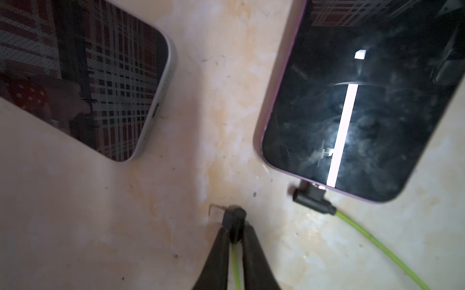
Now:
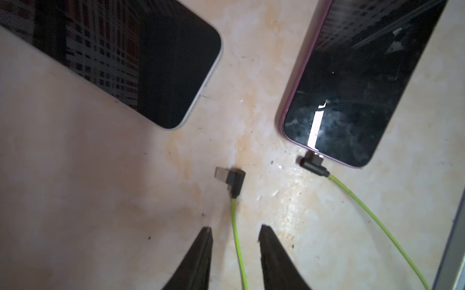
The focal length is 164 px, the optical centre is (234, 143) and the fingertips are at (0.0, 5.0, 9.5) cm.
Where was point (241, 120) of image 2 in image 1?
[209, 143]
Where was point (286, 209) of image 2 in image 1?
[279, 253]
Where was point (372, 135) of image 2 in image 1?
[403, 156]
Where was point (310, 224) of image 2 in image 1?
[313, 273]
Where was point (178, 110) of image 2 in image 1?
[131, 138]
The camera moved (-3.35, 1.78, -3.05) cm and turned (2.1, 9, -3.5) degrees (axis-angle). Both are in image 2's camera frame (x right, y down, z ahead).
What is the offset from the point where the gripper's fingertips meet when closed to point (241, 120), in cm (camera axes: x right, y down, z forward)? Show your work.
Match in image 1: (209, 143)
Lens distortion: small
Without the rotation = (209, 143) rotated by (-2.1, -9, 3.5) degrees = (182, 147)
Parallax in x = 182 - 241 = -59 px
Pixels from centre = 182 - 234 = -52 px
Depth = (focal length * move right - pixels from centre * move ahead) / parallax = (164 * (-3.35) - (-52) * (-3.05)) / (-59) = (-549.4 - 158.6) / (-59) = -708 / (-59) = 12.0 cm
Right of the camera: about 0.5 cm
Down from the camera: about -1.5 cm
From the fingertips = (right, down, depth) - fingertips = (0.5, -1.5, 12.0) - (0.0, 5.0, 9.5) = (0.5, -6.5, 2.5) cm
Between the fingers? no
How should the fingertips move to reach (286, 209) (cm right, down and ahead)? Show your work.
Match in image 1: (279, 253)
Lens distortion: small
Without the rotation = (279, 253) rotated by (-2.1, -9, 3.5) degrees = (246, 261)
Parallax in y = 261 - 209 = 52 px
Pixels from centre = 261 - 143 = 118 px
Depth = (focal length * move down - pixels from centre * move ahead) / parallax = (164 * 1.78 - 118 * (-3.05)) / 52 = (291.92 - (-359.9)) / 52 = 651.82 / 52 = 12.5 cm
Right of the camera: about 4.0 cm
Down from the camera: about 4.7 cm
From the fingertips = (right, down, depth) - fingertips = (4.0, 4.7, 12.5) - (0.0, 5.0, 9.5) = (4.0, -0.3, 3.0) cm
Between the fingers? no
